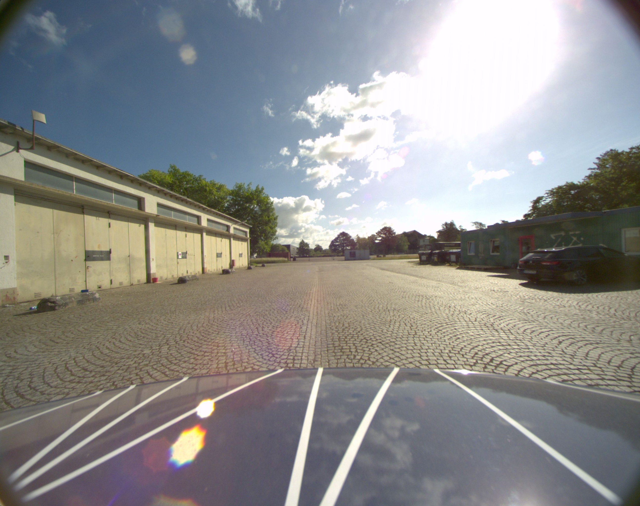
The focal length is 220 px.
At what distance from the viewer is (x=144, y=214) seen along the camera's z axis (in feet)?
39.6

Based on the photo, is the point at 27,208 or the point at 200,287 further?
the point at 200,287

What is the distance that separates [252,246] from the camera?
33281mm

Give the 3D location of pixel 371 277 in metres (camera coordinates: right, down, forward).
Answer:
(3.21, 1.37, 14.37)

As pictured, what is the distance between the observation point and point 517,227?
48.7 ft

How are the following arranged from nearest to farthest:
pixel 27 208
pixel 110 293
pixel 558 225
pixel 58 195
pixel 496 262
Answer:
pixel 27 208
pixel 58 195
pixel 110 293
pixel 558 225
pixel 496 262

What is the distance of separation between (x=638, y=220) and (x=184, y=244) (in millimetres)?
24154

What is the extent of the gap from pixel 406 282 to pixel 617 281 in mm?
7898

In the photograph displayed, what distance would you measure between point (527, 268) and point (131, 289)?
1814 cm

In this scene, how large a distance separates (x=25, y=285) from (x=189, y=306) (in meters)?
5.61

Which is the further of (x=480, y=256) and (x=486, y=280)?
(x=480, y=256)

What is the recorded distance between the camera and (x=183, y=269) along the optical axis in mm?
16016

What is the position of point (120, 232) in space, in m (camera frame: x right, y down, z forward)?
(-9.92, -1.12, 11.08)

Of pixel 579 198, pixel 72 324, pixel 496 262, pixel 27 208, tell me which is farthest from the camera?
pixel 579 198

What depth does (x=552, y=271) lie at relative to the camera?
27.2 ft

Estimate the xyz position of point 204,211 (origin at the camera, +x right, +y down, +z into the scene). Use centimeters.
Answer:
(-983, -369, 1898)

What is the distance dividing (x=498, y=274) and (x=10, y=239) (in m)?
20.9

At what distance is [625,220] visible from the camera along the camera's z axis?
976 centimetres

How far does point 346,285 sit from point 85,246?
11.4 m

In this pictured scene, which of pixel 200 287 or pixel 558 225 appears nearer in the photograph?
pixel 200 287

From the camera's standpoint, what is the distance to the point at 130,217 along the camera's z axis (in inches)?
460

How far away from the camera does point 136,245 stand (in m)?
12.0

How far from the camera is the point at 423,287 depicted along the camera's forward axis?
9686mm
